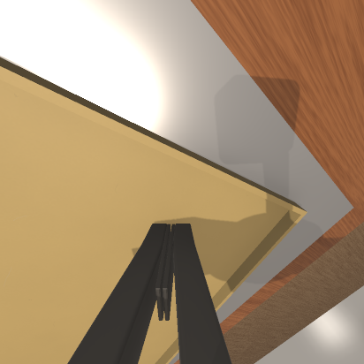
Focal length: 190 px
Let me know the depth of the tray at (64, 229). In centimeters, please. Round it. 9 cm
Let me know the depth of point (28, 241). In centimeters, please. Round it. 9 cm
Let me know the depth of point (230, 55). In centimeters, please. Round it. 8 cm
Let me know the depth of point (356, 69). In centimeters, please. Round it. 9 cm
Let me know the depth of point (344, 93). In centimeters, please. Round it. 10 cm
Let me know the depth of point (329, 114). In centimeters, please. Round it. 10 cm
